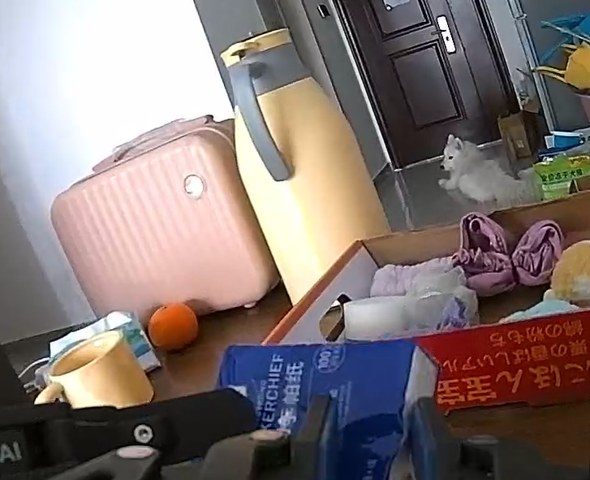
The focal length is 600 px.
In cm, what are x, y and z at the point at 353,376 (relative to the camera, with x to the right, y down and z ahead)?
(1.4, 3.4, 15.0)

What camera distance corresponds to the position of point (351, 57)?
4.91 m

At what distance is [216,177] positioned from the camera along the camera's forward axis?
73.0cm

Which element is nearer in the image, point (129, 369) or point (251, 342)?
point (129, 369)

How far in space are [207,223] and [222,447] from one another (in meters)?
0.67

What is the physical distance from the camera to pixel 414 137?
5006 millimetres

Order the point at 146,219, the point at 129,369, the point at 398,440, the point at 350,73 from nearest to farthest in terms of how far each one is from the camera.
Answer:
the point at 398,440
the point at 129,369
the point at 146,219
the point at 350,73

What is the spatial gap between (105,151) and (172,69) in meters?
0.68

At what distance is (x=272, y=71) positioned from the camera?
0.64 m

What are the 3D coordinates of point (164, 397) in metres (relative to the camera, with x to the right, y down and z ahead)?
(-0.145, 0.169, 0.634)

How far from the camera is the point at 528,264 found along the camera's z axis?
0.50 m

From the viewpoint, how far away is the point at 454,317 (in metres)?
0.43

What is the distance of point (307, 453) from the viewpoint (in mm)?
98

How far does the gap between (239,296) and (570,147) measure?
2.59 m

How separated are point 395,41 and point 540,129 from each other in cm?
153.8

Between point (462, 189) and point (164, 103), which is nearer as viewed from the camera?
point (164, 103)

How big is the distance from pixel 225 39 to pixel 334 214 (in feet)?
8.96

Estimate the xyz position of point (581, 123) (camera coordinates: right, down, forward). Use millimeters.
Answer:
(1479, -627, 2870)

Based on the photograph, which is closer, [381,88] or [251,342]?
[251,342]

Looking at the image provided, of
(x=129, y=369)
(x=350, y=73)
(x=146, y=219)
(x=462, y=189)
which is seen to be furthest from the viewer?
(x=350, y=73)

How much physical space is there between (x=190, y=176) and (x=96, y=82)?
2.83 meters

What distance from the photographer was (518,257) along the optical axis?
1.662 feet

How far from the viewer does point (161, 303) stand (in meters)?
0.82
